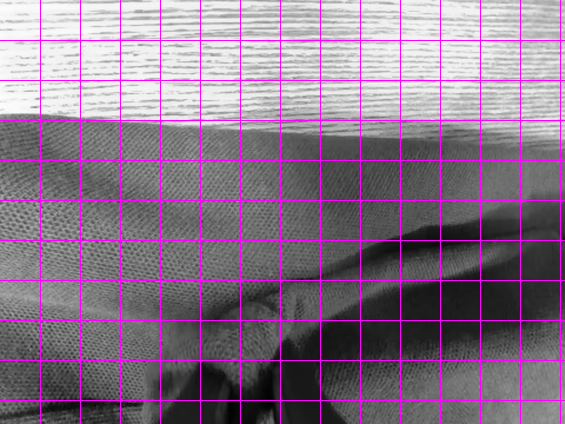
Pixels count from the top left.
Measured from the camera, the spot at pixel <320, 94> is 0.131 meters away.
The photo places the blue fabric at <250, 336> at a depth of 0.085 meters.
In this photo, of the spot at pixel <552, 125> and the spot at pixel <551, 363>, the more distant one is the spot at pixel <552, 125>.
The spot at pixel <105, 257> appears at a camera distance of 0.092 meters.
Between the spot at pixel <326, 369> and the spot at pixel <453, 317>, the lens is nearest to the spot at pixel <326, 369>.
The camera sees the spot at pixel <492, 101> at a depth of 0.156 meters.
